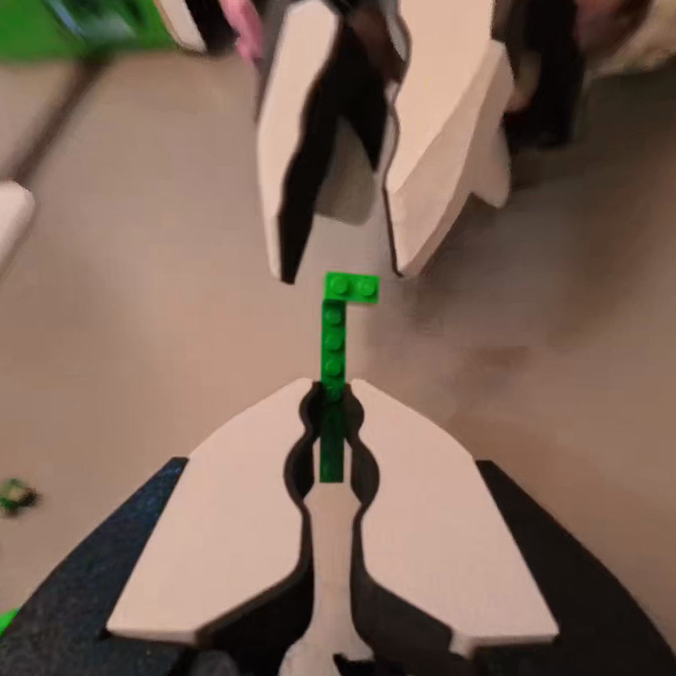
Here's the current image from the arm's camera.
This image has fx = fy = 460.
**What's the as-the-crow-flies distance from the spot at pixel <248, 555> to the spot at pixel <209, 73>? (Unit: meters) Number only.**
0.400

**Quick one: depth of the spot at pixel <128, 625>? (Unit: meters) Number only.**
0.057

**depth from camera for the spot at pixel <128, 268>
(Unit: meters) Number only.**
0.299

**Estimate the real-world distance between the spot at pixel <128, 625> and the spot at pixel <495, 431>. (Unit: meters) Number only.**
0.154

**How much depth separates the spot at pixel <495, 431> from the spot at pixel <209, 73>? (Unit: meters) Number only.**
0.206

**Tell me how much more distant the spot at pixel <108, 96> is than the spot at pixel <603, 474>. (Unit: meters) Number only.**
0.257

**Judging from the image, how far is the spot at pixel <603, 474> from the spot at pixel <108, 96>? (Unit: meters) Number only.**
0.456

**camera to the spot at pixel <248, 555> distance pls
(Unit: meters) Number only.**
0.068

